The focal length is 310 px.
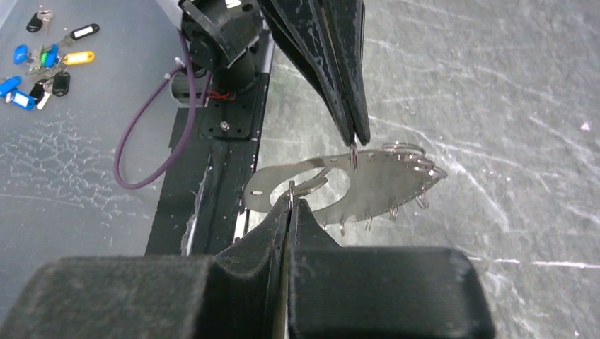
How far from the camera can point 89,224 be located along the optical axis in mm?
391

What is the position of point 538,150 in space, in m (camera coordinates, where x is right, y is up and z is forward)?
(0.303, 0.023, 0.394)

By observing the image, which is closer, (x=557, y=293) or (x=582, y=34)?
(x=557, y=293)

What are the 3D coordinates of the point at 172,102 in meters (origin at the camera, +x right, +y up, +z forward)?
(-0.198, 0.097, 0.455)

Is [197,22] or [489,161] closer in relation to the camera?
[197,22]

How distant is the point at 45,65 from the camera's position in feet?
1.625

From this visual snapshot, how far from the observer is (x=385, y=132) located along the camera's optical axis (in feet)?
1.372

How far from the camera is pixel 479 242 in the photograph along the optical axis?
0.355 m

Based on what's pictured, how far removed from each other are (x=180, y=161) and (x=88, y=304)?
0.414 m

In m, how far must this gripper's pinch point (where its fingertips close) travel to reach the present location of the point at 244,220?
0.249

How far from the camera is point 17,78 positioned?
1.615 ft

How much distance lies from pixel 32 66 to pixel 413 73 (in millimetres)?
612

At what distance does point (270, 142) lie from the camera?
1.393 ft

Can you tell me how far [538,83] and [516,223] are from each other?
0.216m

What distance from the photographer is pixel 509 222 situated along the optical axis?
0.362m

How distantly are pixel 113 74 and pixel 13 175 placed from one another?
20.0 cm

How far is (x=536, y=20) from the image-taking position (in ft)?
1.565

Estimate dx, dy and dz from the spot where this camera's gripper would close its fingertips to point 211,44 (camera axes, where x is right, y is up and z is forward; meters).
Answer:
(-0.098, 0.155, 0.188)

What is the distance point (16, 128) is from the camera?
45.8 centimetres

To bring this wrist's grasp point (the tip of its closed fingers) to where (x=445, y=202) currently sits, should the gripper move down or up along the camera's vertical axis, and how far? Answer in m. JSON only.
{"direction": "down", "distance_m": 0.023}

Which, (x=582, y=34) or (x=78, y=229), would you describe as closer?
(x=78, y=229)

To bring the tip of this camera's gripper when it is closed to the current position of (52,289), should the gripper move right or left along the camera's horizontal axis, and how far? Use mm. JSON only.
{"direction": "left", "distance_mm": 20}

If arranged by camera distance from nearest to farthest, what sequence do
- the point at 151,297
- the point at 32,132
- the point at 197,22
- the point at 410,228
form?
the point at 151,297, the point at 197,22, the point at 410,228, the point at 32,132

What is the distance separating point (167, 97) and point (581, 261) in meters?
0.571

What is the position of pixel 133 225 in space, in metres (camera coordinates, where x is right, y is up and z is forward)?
(-0.218, -0.073, 0.387)

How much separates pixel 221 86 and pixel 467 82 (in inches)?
13.90

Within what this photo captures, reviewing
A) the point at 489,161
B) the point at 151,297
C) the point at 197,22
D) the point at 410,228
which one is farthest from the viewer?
the point at 489,161
